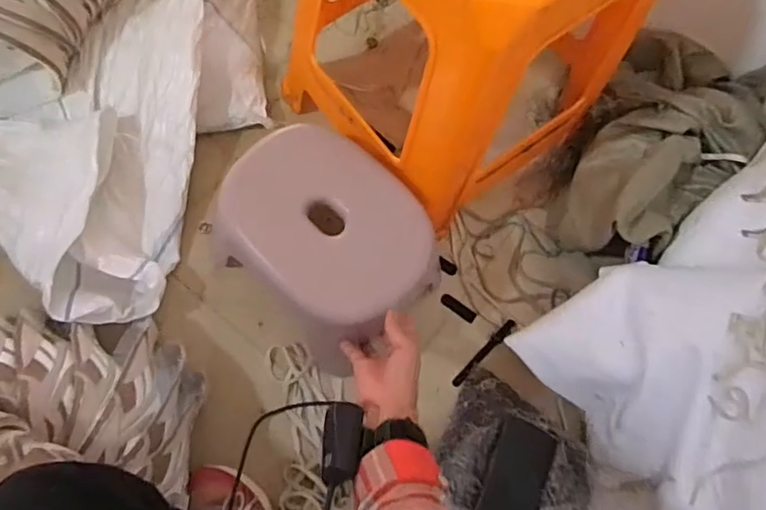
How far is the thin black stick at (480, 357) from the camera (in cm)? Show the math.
Endpoints: (514, 321), (452, 384)
True size ≈ 13.0 cm
Apparent size = √((514 - 452)² + (384 - 321)²) = 88 px
Focal length ≈ 570 px
Depth = focal length × true size / apparent size = 570 × 13.0 / 88 = 84.2 cm
